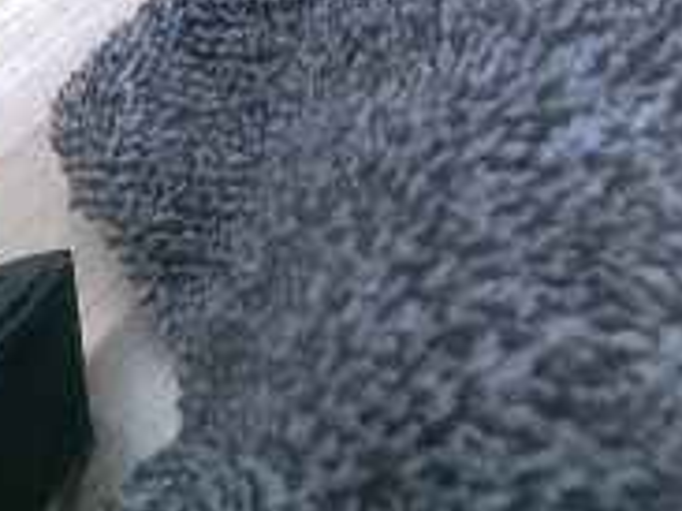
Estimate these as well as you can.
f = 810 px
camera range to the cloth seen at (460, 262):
5 centimetres
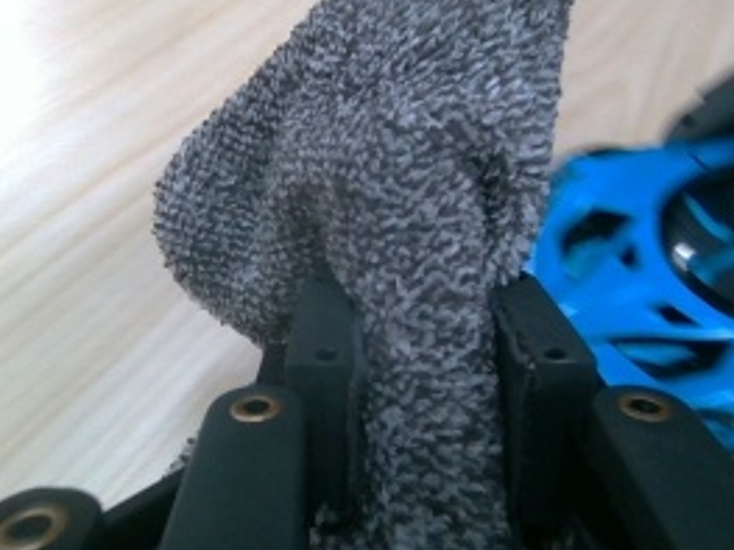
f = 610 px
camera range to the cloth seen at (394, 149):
9 centimetres
